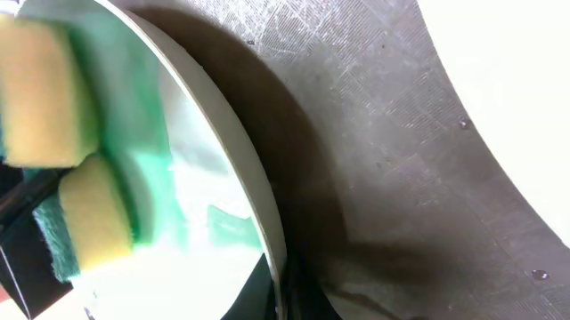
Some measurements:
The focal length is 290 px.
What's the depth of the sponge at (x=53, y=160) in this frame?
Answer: About 118 millimeters
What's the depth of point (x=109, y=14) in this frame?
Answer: About 105 millimeters
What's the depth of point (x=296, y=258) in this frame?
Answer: About 84 millimeters
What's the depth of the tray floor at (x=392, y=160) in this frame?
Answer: About 69 millimeters
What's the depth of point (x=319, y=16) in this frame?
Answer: About 69 millimeters
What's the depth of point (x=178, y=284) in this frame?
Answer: About 139 millimeters
